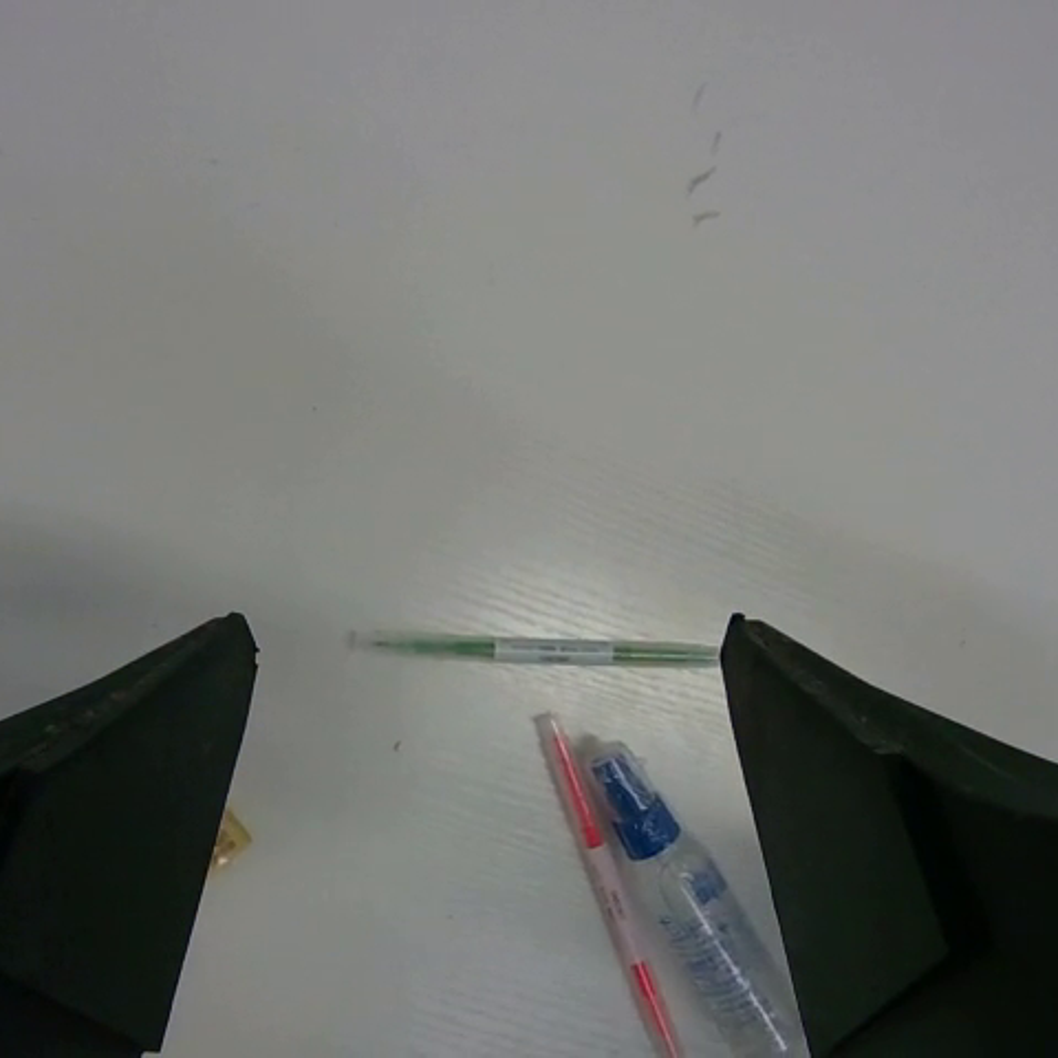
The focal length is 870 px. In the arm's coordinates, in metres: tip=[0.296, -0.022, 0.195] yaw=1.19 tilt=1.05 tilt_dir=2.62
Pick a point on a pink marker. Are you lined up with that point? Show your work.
Pink marker: at (596, 854)
Spot straight below the gripper: (387, 656)
Gap right in the picture ≈ 0.081 m
Gap up in the picture ≈ -0.076 m
Picture right, in the arm's axes = (cos(yaw), sin(yaw)) = (cos(1.19), sin(1.19)) = (0.372, 0.928)
Picture up, in the arm's axes = (-sin(yaw), cos(yaw)) = (-0.928, 0.372)
Move = gap right × picture right + gap up × picture up = 0.081 × (0.372, 0.928) + (-0.076) × (-0.928, 0.372) = (0.101, 0.047) m
Goal = tip + move = (0.296, -0.022) + (0.101, 0.047) = (0.397, 0.025) m
Length of the move = √(0.101² + 0.047²) = 0.111 m
Lined up (within 0.02 m)? 0.111 ≥ 0.02, so no
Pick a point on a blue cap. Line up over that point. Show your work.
Blue cap: at (644, 827)
Spot straight below the gripper: (387, 656)
Gap right in the picture ≈ 0.094 m
Gap up in the picture ≈ -0.063 m
Picture right, in the arm's axes = (cos(yaw), sin(yaw)) = (cos(1.19), sin(1.19)) = (0.372, 0.928)
Picture up, in the arm's axes = (-sin(yaw), cos(yaw)) = (-0.928, 0.372)
Move = gap right × picture right + gap up × picture up = 0.094 × (0.372, 0.928) + (-0.063) × (-0.928, 0.372) = (0.093, 0.064) m
Goal = tip + move = (0.296, -0.022) + (0.093, 0.064) = (0.389, 0.042) m
Length of the move = √(0.093² + 0.064²) = 0.113 m
Lined up to begin with (within 0.02 m)? 0.113 ≥ 0.02, so no
